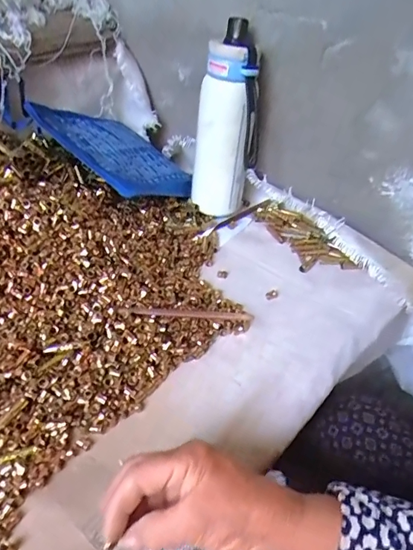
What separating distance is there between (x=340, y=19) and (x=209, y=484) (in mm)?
394

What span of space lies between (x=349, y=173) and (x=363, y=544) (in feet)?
1.359

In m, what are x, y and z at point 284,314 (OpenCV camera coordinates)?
(0.088, 0.045, 0.498)

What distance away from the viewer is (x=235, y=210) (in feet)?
2.008

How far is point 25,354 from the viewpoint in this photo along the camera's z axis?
426 millimetres

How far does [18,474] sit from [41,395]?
2.69 inches

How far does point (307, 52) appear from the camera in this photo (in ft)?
1.507

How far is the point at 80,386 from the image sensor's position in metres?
0.413

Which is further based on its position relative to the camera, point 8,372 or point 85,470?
point 8,372

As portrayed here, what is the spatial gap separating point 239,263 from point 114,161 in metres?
0.209

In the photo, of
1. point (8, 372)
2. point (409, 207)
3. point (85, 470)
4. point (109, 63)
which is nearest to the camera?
point (85, 470)

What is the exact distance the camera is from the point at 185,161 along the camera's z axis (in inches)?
27.19

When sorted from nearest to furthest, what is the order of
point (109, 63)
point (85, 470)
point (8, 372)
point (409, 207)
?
1. point (85, 470)
2. point (8, 372)
3. point (409, 207)
4. point (109, 63)

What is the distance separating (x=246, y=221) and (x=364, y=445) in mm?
335

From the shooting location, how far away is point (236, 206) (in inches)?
24.13

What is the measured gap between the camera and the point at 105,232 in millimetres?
494

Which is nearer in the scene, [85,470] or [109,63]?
[85,470]

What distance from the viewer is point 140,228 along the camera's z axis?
54.7 cm

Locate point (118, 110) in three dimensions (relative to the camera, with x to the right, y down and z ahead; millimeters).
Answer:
(-134, -252, 675)

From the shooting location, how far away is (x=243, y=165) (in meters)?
0.574

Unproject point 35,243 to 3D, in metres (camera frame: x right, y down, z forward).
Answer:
(-0.179, -0.033, 0.463)

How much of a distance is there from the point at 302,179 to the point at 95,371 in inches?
14.36

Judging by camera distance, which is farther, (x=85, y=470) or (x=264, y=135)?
(x=264, y=135)
